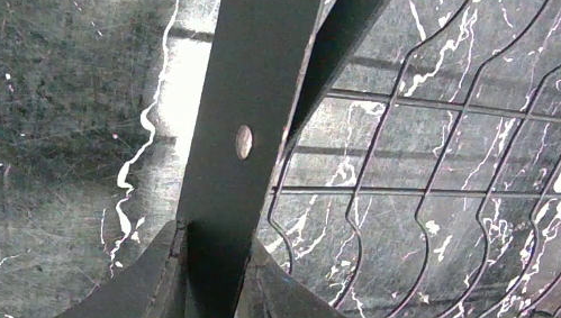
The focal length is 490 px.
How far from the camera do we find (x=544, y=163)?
0.274 m

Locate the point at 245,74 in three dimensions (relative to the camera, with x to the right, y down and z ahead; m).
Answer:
(-0.008, -0.020, 0.116)

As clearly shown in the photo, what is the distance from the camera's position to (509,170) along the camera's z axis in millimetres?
264

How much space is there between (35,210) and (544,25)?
8.85 inches

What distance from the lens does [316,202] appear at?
0.705 ft

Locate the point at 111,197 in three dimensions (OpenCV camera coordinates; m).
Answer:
(-0.061, 0.014, 0.170)

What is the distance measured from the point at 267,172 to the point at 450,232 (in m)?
0.186

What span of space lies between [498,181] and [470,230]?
1.18 inches

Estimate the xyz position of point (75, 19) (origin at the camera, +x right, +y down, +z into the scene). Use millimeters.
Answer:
(-61, -42, 141)

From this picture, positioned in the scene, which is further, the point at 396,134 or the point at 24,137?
the point at 396,134

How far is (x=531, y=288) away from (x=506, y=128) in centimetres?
13.6

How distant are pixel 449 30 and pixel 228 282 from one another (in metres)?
0.145

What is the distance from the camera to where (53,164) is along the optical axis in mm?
156

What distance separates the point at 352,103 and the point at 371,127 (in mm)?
16

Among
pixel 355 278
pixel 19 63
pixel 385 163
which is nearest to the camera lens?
pixel 19 63

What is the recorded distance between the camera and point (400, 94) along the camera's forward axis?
0.210 metres

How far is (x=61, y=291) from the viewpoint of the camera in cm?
17.7

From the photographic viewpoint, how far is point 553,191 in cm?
28.9

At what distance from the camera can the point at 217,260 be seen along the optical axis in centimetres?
12.3

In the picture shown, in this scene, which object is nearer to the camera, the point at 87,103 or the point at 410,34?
the point at 87,103

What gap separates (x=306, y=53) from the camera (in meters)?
0.098

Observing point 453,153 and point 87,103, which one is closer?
point 87,103

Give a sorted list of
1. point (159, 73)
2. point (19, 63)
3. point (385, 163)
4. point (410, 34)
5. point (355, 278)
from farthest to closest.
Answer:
point (355, 278)
point (385, 163)
point (410, 34)
point (159, 73)
point (19, 63)
